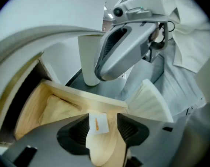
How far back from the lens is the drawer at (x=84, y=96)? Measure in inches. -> about 5.0 in
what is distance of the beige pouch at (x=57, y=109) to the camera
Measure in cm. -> about 15.6 cm
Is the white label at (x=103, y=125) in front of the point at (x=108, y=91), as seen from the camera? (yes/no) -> yes
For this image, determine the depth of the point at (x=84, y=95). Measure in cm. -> about 12.7 cm
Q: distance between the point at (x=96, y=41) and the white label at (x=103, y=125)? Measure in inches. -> about 24.2 in
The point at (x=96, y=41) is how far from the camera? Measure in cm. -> about 44.3 cm
